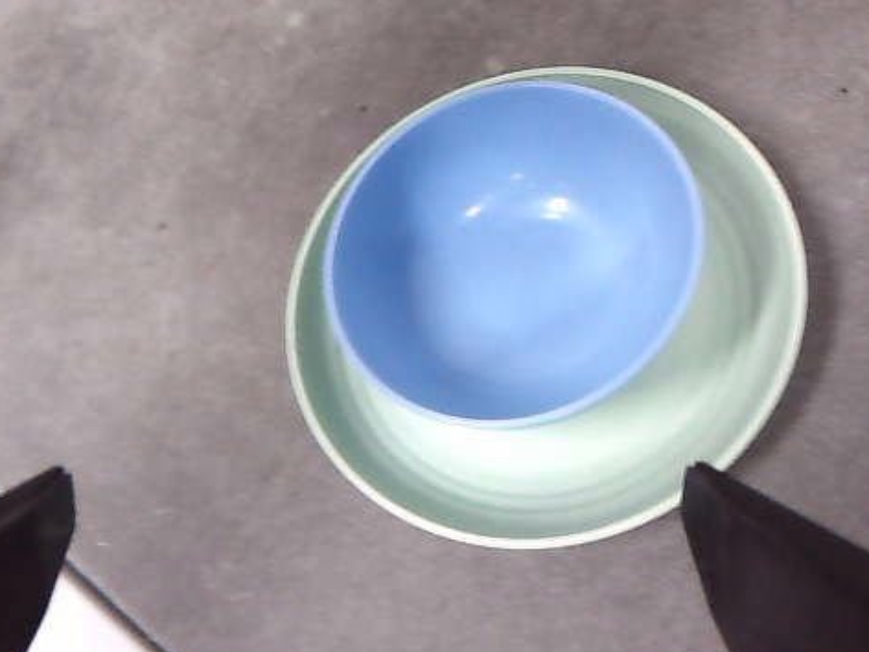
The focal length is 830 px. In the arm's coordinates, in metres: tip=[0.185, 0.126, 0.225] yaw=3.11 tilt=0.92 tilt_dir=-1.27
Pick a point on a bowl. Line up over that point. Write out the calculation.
Bowl: pixel (516, 249)
Spot straight below the gripper: (603, 629)
Offset right in the picture ≈ -0.018 m
Offset up in the picture ≈ 0.149 m
Picture right, in the arm's axes = (cos(yaw), sin(yaw)) = (cos(3.11), sin(3.11)) = (-1.000, 0.032)
Picture up, in the arm's axes = (-sin(yaw), cos(yaw)) = (-0.032, -1.000)
Move = offset right * picture right + offset up * picture up = -0.018 * (-1.000, 0.032) + 0.149 * (-0.032, -1.000) = (0.013, -0.150) m
New position = tip + move = (0.185, 0.126) + (0.013, -0.150) = (0.198, -0.024) m
Distance to move = sqrt(0.013^2 + (-0.150)^2) = 0.151 m
Lined up before the move (within 0.02 m)? 0.151 >= 0.02, so no
